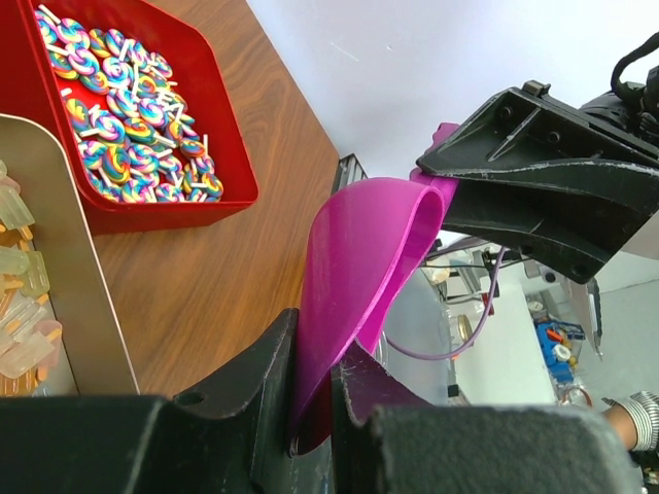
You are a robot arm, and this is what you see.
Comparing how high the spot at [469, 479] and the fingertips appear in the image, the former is lower.
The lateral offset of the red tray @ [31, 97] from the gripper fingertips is 178 millimeters to the left.
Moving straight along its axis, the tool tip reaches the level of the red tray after 153 millimeters.
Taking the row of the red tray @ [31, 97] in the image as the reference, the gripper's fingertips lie below it.
